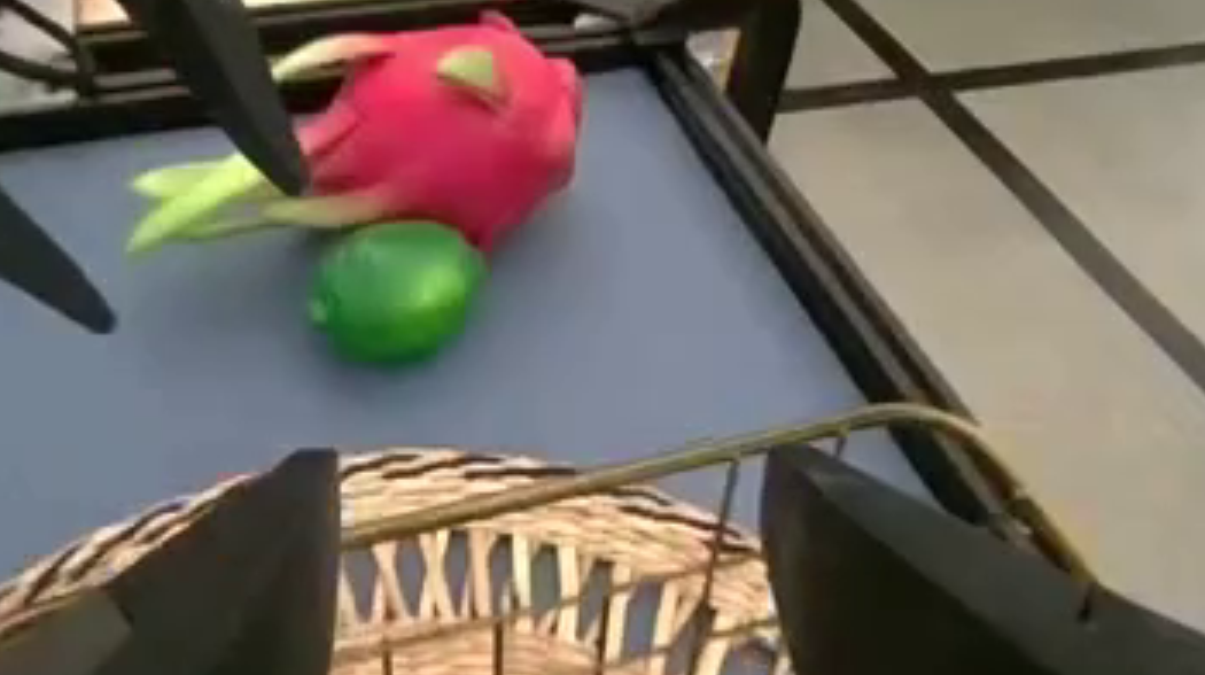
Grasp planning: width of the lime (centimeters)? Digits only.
6.1

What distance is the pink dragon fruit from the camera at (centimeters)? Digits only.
41.9

